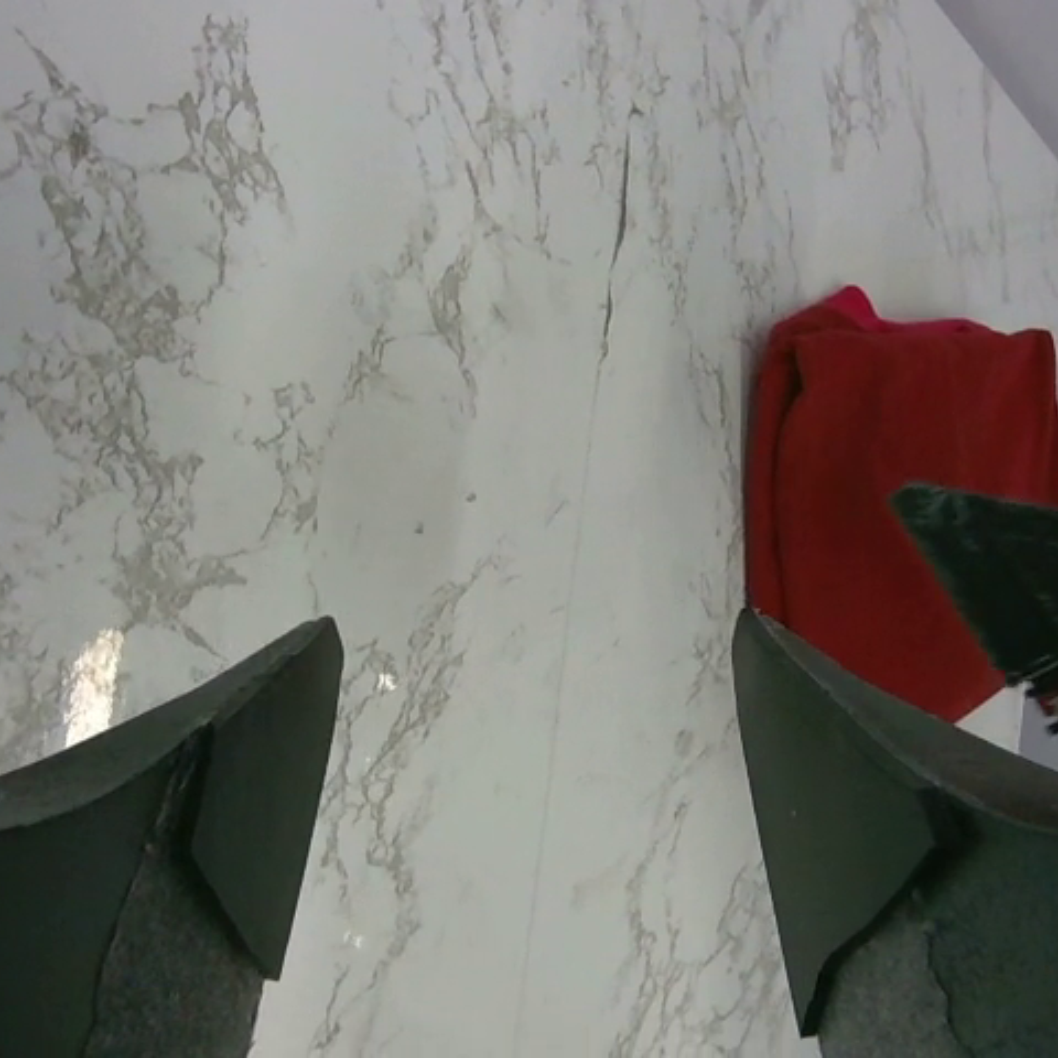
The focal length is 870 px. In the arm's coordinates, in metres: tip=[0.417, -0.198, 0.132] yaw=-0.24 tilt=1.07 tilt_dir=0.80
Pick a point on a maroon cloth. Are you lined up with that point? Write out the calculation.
Maroon cloth: at (873, 406)
Spot straight below the gripper: (240, 596)
Gap right in the image: about 0.285 m
Gap up in the image: about 0.072 m
Image right, in the arm's axes = (cos(yaw), sin(yaw)) = (cos(-0.24), sin(-0.24)) = (0.971, -0.238)
Image up, in the arm's axes = (-sin(yaw), cos(yaw)) = (0.238, 0.971)
Move = gap right * image right + gap up * image up = 0.285 * (0.971, -0.238) + 0.072 * (0.238, 0.971) = (0.294, 0.002) m
Goal = tip + move = (0.417, -0.198) + (0.294, 0.002) = (0.711, -0.196) m
Distance to move = sqrt(0.294^2 + 0.002^2) = 0.294 m
Lined up (within 0.02 m)? 0.294 >= 0.02, so no
